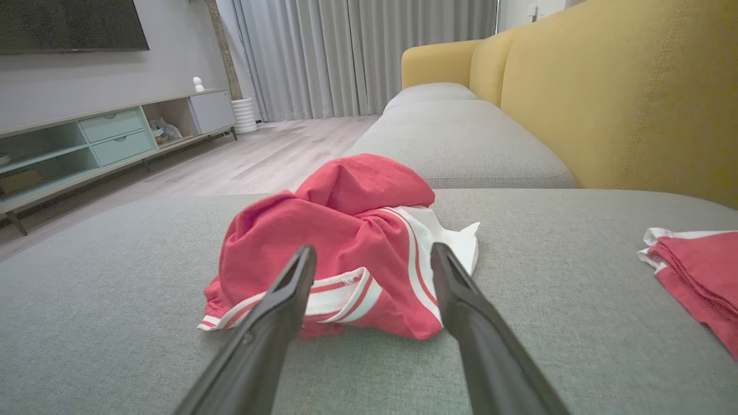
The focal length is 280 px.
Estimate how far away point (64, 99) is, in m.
1.77
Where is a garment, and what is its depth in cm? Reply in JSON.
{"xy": [341, 241], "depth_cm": 19.9}
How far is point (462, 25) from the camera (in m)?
2.97
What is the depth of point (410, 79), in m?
2.62
